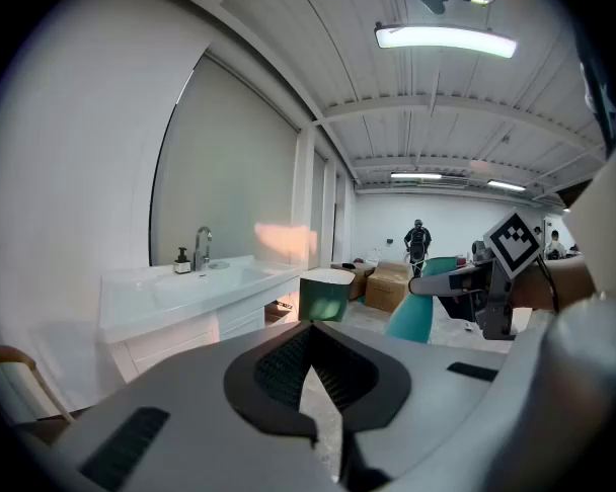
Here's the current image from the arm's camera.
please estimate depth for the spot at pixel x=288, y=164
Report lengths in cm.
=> 190.5 centimetres
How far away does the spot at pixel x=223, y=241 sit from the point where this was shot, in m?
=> 1.137 metres
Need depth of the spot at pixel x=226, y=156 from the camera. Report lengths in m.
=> 1.076 metres
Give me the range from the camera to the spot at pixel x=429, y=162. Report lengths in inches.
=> 105.7 inches
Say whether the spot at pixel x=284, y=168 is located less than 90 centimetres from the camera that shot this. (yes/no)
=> no
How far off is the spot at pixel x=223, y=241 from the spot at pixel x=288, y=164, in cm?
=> 138.0 centimetres
